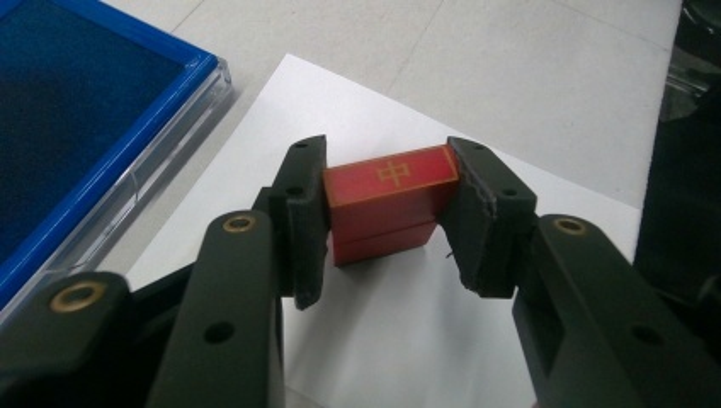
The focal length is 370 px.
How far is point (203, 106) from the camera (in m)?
0.133
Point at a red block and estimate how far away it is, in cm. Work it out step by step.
Position in the image: (386, 204)
Edge pixels: (331, 217), (454, 191)
Size in the image = sqrt((454 - 331)**2 + (217 - 191)**2) = 126 px
Physical size ~ 3.1 cm
Depth = focal length * physical size / size in the image = 370 * 3.1 / 126 = 9.1 cm
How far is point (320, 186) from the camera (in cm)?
8.4
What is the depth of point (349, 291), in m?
0.119
